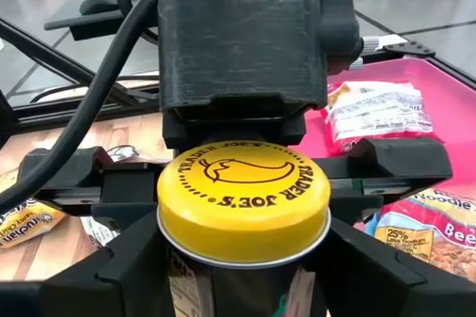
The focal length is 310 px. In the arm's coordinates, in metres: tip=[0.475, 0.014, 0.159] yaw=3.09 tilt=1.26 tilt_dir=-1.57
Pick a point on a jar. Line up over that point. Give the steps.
Jar: pixel (243, 201)
Spot straight below the gripper: (242, 222)
Error right in the image ≈ 0.001 m
Error up in the image ≈ -0.021 m, after correcting for the viewing angle (in raw pixels, the point is above the landing spot)
Image right, in the arm's axes = (cos(yaw), sin(yaw)) = (cos(3.09), sin(3.09)) = (-0.999, 0.052)
Image up, in the arm's axes = (-sin(yaw), cos(yaw)) = (-0.052, -0.999)
Move = error right × image right + error up × image up = 0.001 × (-0.999, 0.052) + (-0.021) × (-0.052, -0.999) = (0.000, 0.021) m
Target = tip + move = (0.475, 0.014) + (0.000, 0.021) = (0.475, 0.035) m
Length of the move = √(0.000² + 0.021²) = 0.021 m
Already lined up (within 0.02 m)? 0.021 ≥ 0.02, so no
